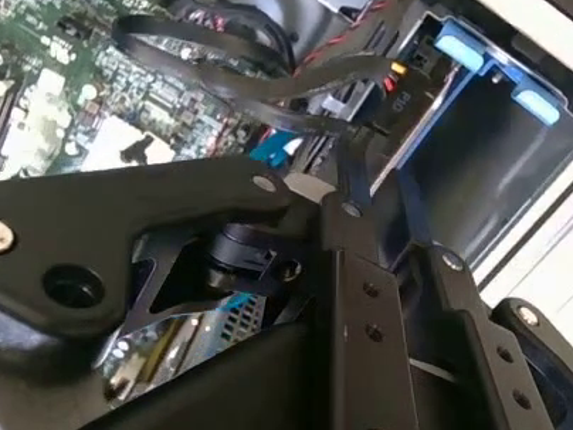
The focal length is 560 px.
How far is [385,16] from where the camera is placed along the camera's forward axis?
0.702 feet

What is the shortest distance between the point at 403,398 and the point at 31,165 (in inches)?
13.97

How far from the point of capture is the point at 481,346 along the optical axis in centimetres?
9.1

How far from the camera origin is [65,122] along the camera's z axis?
1.181ft

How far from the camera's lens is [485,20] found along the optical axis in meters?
0.176

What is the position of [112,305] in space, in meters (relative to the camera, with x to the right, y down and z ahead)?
(-0.021, 0.011, 0.073)

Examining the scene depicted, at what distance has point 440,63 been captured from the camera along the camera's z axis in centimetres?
18.6

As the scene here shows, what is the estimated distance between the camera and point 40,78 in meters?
0.350

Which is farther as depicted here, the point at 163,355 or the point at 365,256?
the point at 163,355

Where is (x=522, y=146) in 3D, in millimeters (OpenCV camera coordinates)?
(97, -28, 222)

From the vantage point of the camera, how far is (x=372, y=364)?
7.8cm

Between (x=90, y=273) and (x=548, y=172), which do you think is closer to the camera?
(x=90, y=273)

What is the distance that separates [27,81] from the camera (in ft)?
1.158

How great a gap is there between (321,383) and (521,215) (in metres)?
0.141

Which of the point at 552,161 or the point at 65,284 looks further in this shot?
the point at 552,161

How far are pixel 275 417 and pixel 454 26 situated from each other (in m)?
0.145

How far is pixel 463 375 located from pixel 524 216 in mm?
116
